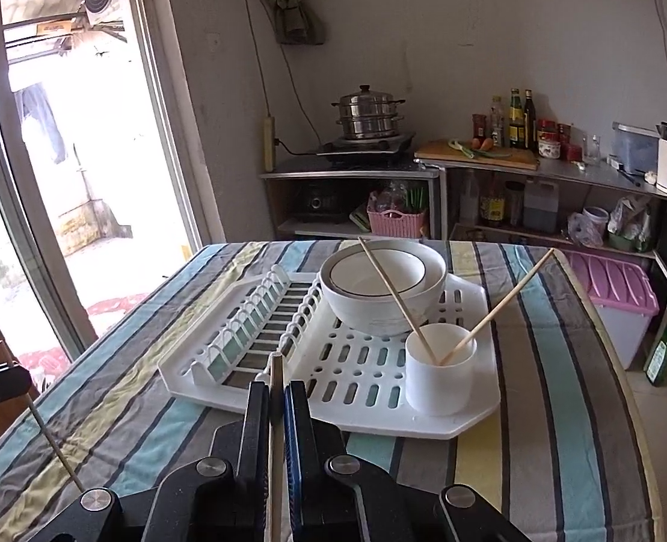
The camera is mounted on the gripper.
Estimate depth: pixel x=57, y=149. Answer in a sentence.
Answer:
Relative to the camera, pixel x=57, y=149 sits at a depth of 200.6 cm.
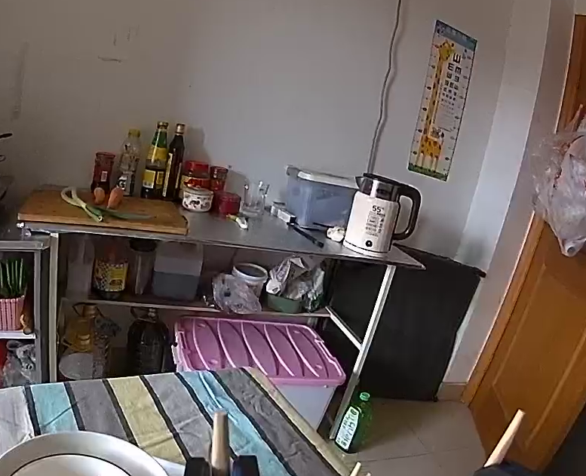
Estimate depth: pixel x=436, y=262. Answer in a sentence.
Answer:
Relative to the camera, pixel x=436, y=262 sits at a depth of 185.6 cm.
